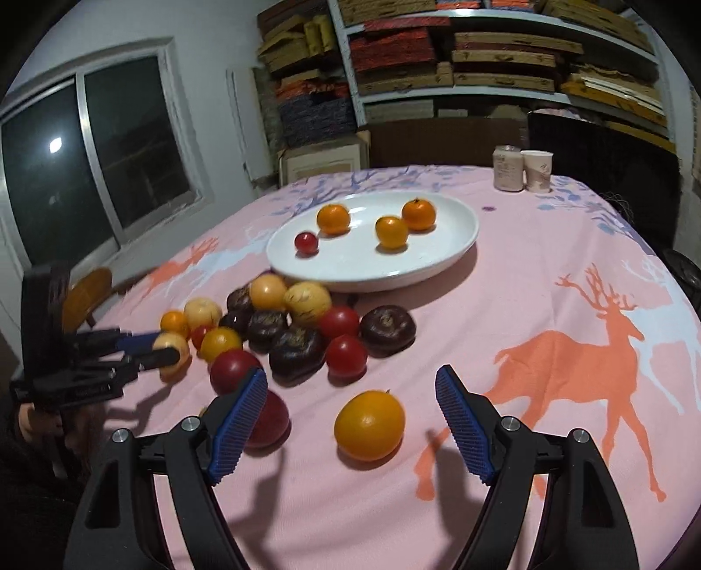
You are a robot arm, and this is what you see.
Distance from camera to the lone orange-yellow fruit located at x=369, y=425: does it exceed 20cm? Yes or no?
no

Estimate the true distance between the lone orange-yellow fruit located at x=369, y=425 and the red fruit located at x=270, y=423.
Between the lone orange-yellow fruit located at x=369, y=425 and the red fruit located at x=270, y=423, the distance is 5.8cm.

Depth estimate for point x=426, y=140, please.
The range from the camera to point x=426, y=140 is 120.8cm.

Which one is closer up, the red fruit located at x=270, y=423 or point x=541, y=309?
Looking at the red fruit located at x=270, y=423 and point x=541, y=309, the camera sits closer to the red fruit located at x=270, y=423.

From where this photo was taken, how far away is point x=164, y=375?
From where the picture was taken, point x=164, y=375 is about 21.2cm away.

